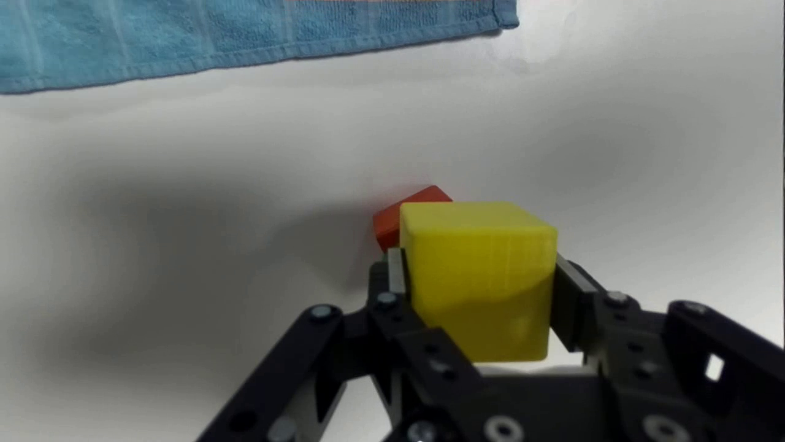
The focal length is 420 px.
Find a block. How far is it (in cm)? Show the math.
Pixel: (478, 246)
Edge pixels: (411, 282), (552, 282)
Apparent size = 552 − 411 = 141 px
Real size ≈ 4.9 cm
Depth = focal length × real size ÷ apparent size = 420 × 4.9 ÷ 141 = 14.6 cm
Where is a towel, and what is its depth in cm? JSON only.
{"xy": [77, 43], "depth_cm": 24.8}
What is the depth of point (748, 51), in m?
0.277
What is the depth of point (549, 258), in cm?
14.2
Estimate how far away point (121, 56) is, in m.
0.251
